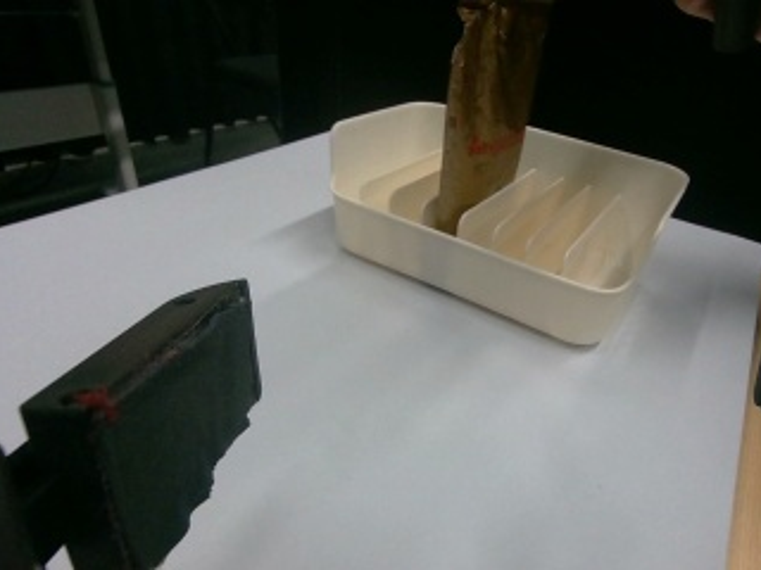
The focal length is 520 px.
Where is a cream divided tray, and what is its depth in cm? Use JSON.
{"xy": [541, 260], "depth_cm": 34.0}
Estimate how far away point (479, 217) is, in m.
0.343
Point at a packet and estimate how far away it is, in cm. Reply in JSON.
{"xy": [498, 48], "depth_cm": 29.1}
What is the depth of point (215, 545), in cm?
20.1
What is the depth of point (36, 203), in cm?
160.6
